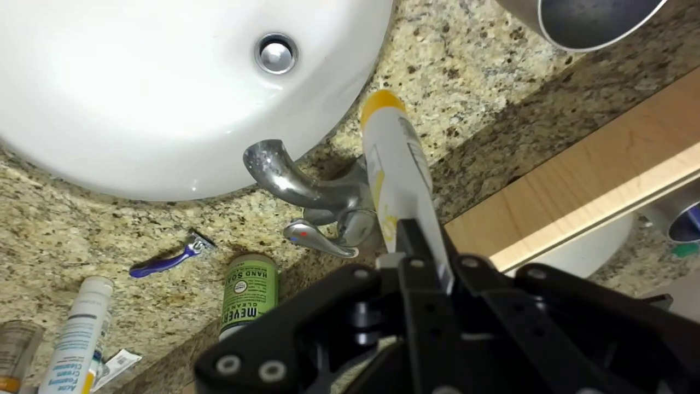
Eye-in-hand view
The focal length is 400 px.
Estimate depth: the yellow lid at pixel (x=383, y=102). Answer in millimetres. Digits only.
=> 218
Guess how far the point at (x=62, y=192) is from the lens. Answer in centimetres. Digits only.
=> 42
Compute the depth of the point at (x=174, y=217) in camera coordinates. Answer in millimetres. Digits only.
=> 458
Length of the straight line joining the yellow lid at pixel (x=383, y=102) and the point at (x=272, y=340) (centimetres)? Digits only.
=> 16
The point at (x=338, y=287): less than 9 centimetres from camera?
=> No
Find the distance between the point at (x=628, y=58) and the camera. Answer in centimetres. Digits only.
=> 34
